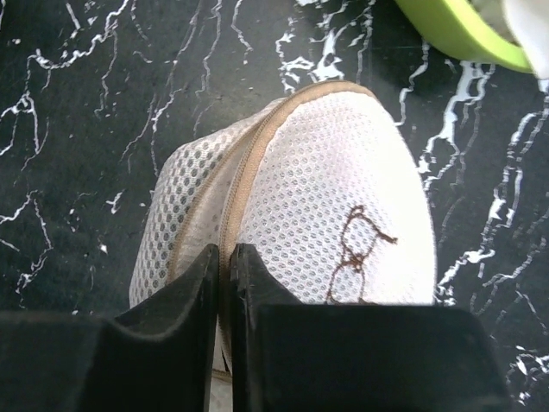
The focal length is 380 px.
Carrying the brown stitched squiggle @ [352, 256] to the lime-green plastic basin @ [446, 19] means a horizontal move to the right in the frame.
The lime-green plastic basin @ [446, 19] is the target; the vertical direction the brown stitched squiggle @ [352, 256] needs to travel in the image is up.
